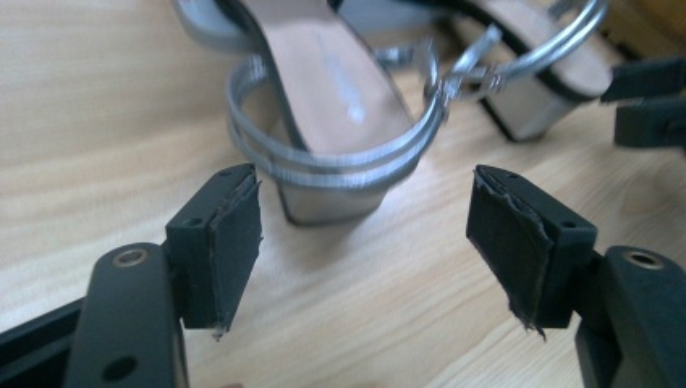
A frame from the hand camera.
Along the viewing axis, the point at 604,160 lies beyond the point at 353,278 by 97 mm.
The distance between the camera and the point at 41,86 comes out to 157 mm.
The real-world distance between the point at 183,130 and the point at 211,15 is approximately 71 mm.
In this photo, of the point at 38,167 and the point at 486,307, the more distant one is the point at 486,307.
The photo places the point at 211,15 at a depth of 191 mm.
